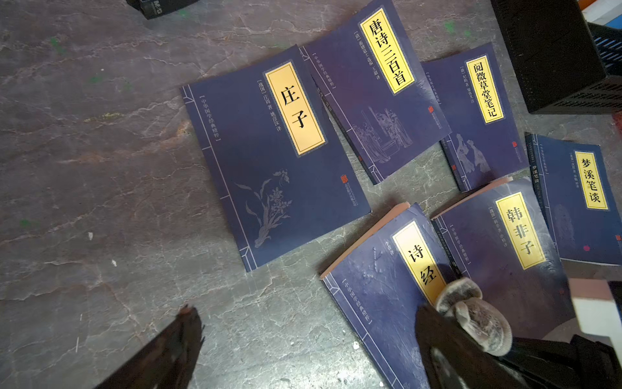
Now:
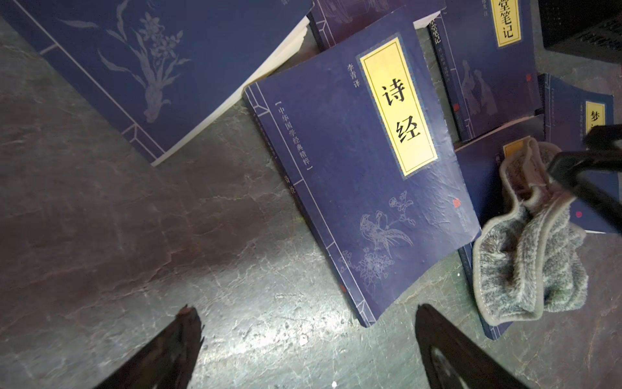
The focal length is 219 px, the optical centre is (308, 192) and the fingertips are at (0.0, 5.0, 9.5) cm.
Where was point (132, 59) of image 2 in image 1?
[260, 209]
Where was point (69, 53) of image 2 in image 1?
[232, 201]
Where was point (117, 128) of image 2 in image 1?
[238, 246]
